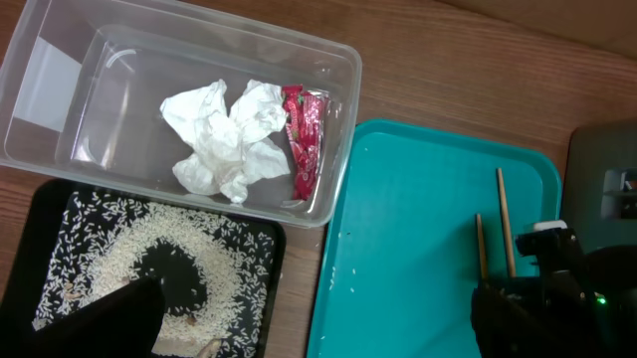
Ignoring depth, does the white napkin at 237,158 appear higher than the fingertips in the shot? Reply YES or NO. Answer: YES
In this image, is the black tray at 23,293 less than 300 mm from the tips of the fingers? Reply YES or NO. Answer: NO
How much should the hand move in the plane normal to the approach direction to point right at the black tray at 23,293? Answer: 324 mm left / 194 mm down
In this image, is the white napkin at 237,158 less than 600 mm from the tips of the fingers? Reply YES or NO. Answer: YES
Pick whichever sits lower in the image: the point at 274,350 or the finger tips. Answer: the point at 274,350
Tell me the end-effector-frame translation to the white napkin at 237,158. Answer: 91 mm left / 65 mm down / 265 mm forward
